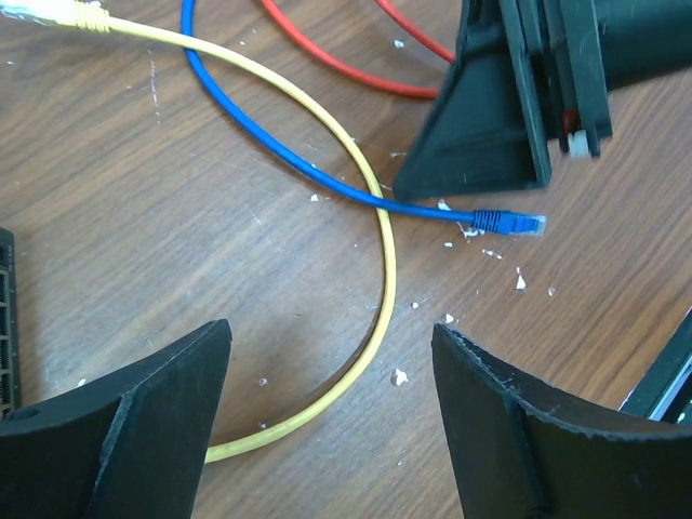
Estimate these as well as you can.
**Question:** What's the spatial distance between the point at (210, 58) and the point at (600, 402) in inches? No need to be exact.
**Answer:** 13

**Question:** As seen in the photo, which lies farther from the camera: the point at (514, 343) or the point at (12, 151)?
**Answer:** point at (514, 343)

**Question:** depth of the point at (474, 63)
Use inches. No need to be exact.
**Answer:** 7

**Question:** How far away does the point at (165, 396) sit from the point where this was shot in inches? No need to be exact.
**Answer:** 4

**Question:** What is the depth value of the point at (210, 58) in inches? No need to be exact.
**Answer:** 10

